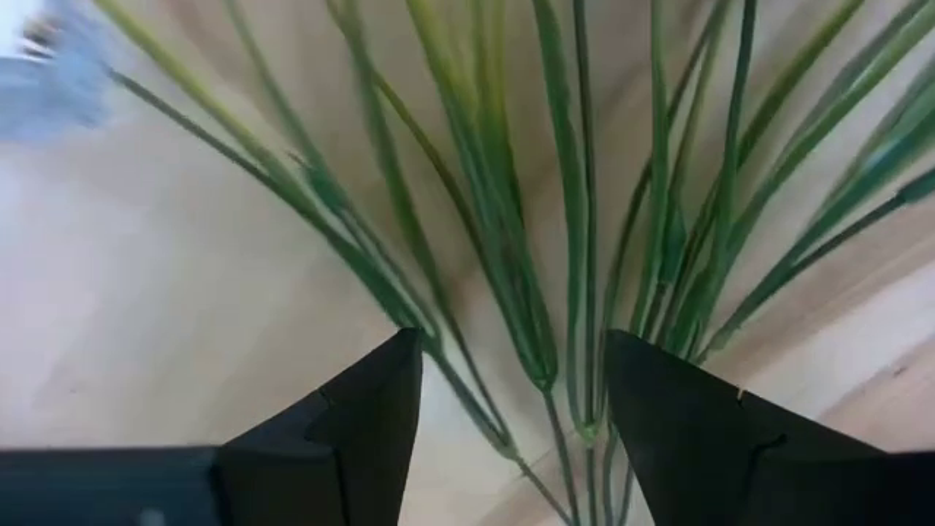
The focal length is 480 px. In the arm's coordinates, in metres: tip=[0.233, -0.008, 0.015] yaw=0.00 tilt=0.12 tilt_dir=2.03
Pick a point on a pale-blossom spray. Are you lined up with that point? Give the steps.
Pale-blossom spray: at (482, 219)
Spot straight below the gripper: (512, 309)
Offset right in the picture ≈ -0.009 m
Offset up in the picture ≈ 0.026 m
Picture right, in the arm's axes = (cos(yaw), sin(yaw)) = (cos(0.00), sin(0.00)) = (1.000, 0.000)
Picture up, in the arm's axes = (-sin(yaw), cos(yaw)) = (0.000, 1.000)
Move = offset right * picture right + offset up * picture up = -0.009 * (1.000, 0.000) + 0.026 * (0.000, 1.000) = (-0.009, 0.026) m
Goal = tip + move = (0.233, -0.008) + (-0.009, 0.026) = (0.224, 0.018) m
Length of the move = sqrt((-0.009)^2 + 0.026^2) = 0.028 m
Lined up (within 0.02 m)? 0.028 >= 0.02, so no
